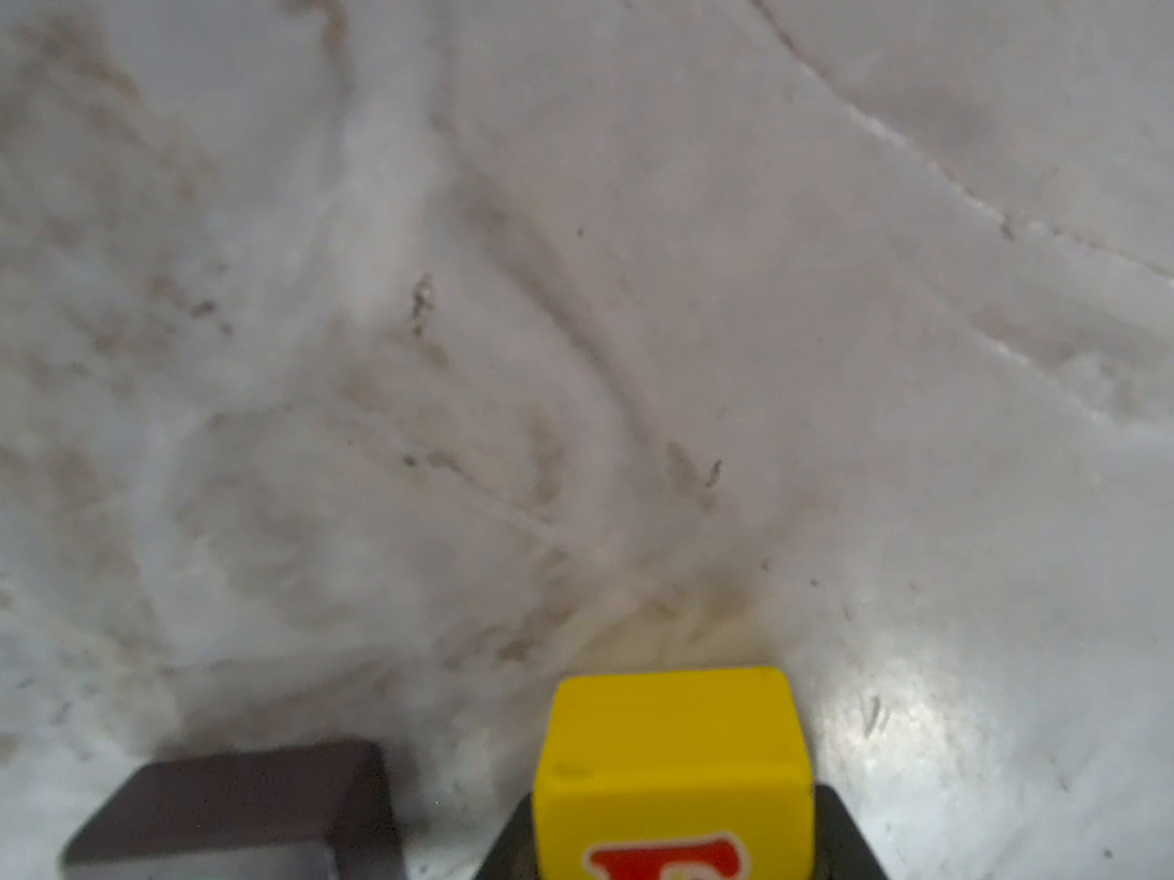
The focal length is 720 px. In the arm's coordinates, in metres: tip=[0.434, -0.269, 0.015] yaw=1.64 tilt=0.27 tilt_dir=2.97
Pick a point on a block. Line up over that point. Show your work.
Block: pixel (671, 785)
Going straight down, the gripper lands at: (686, 825)
Error right in the image ≈ -0.003 m
Error up in the image ≈ 0.018 m
Image right, in the arm's axes = (cos(yaw), sin(yaw)) = (cos(1.64), sin(1.64)) = (-0.069, 0.998)
Image up, in the arm's axes = (-sin(yaw), cos(yaw)) = (-0.998, -0.069)
Move = error right · image right + error up · image up = -0.003 · (-0.069, 0.998) + 0.018 · (-0.998, -0.069) = (-0.018, -0.004) m
Target = tip + move = (0.434, -0.269) + (-0.018, -0.004) = (0.416, -0.273) m
Length of the move = √((-0.018)² + (-0.004)²) = 0.018 m
Lined up to begin with (within 0.02 m)? 0.018 < 0.02, so yes
